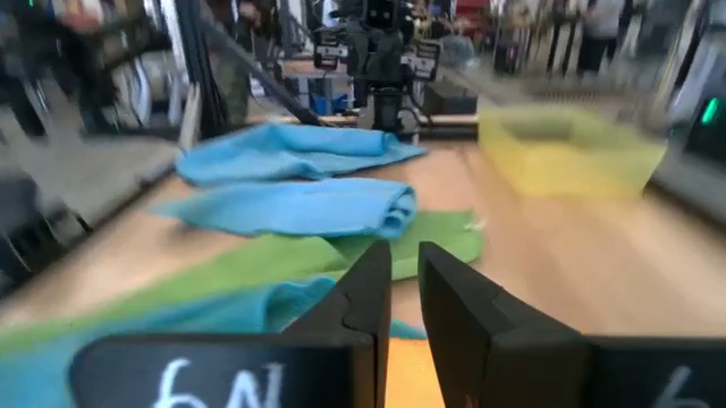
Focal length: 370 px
<question>Give an estimate of the distance between the point at (335, 192) and the point at (336, 186).
A: 37 millimetres B: 20 millimetres</question>
<answer>B</answer>
<question>I'd like to know which is nearer the camera: the point at (336, 186) or the point at (405, 282).
A: the point at (336, 186) B: the point at (405, 282)</question>
<answer>B</answer>
<question>How far is the point at (425, 280) to the point at (535, 272)?
A: 203 millimetres B: 135 millimetres C: 306 millimetres</question>
<answer>C</answer>
<question>Which has the larger depth value, the point at (535, 272) or the point at (425, 280)?
A: the point at (425, 280) B: the point at (535, 272)</question>
<answer>B</answer>
<question>How far off is the point at (279, 137) from the point at (405, 282)?
A: 431 millimetres B: 227 millimetres</question>
<answer>A</answer>
<question>The point at (279, 137) is it farther from camera than the point at (335, 192)?
A: No B: Yes</question>
<answer>B</answer>
<question>does the point at (210, 159) exceed 360 millimetres in distance from the camera
A: Yes B: No</question>
<answer>A</answer>
